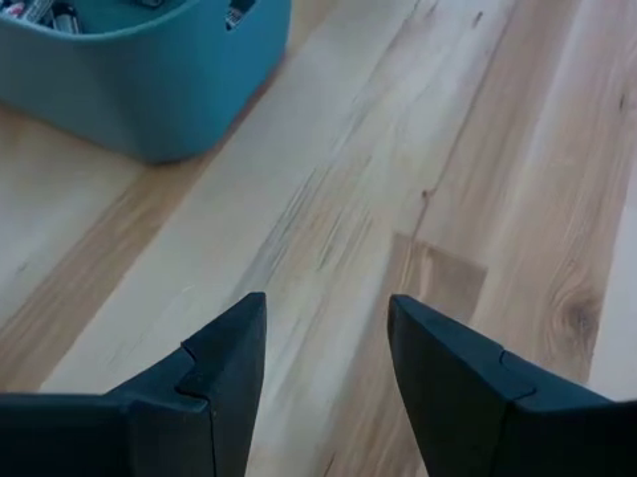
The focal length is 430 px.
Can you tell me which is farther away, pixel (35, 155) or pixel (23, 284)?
Pixel (35, 155) is the more distant one.

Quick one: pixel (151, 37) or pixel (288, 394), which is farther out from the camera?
It's pixel (288, 394).

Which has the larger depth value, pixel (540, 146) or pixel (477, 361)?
It's pixel (540, 146).

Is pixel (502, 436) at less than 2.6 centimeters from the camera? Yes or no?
no

